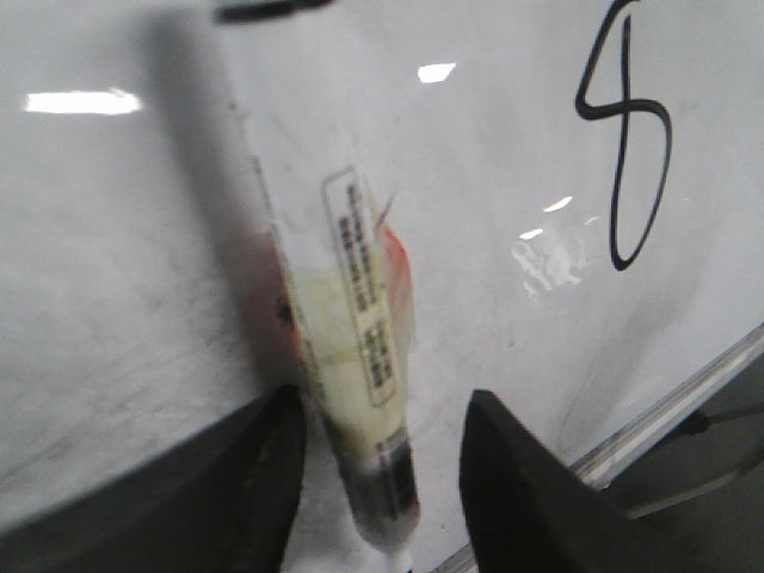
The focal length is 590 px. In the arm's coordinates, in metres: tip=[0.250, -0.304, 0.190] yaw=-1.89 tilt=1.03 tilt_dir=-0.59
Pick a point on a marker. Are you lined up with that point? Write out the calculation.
Marker: pixel (359, 407)
Where the gripper would land if it went straight down: (349, 451)
Error right in the image ~ -0.016 m
Error up in the image ~ -0.007 m (measured in the arm's xy plane; from this camera angle, the point appears above the landing spot)
Image right, in the arm's axes = (cos(yaw), sin(yaw)) = (cos(-1.89), sin(-1.89)) = (-0.314, -0.949)
Image up, in the arm's axes = (-sin(yaw), cos(yaw)) = (0.949, -0.314)
Move = error right * image right + error up * image up = -0.016 * (-0.314, -0.949) + (-0.007) * (0.949, -0.314) = (-0.002, 0.017) m
Goal = tip + move = (0.250, -0.304) + (-0.002, 0.017) = (0.248, -0.287) m
Distance to move = sqrt((-0.002)**2 + 0.017**2) = 0.017 m
Lined up (within 0.02 m)? 0.017 < 0.02, so yes
